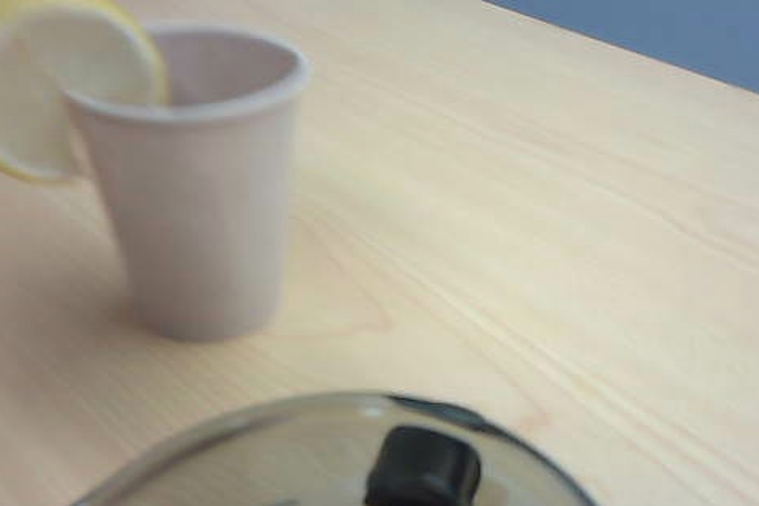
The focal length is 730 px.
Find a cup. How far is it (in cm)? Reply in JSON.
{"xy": [192, 171], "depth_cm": 21.4}
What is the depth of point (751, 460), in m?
0.244
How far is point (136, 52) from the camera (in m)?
0.213
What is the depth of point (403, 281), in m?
0.305
